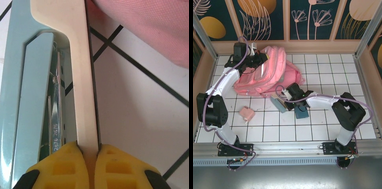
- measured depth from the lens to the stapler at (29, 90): 92 mm
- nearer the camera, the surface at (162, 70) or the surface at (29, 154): the surface at (29, 154)
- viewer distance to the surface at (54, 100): 100 mm
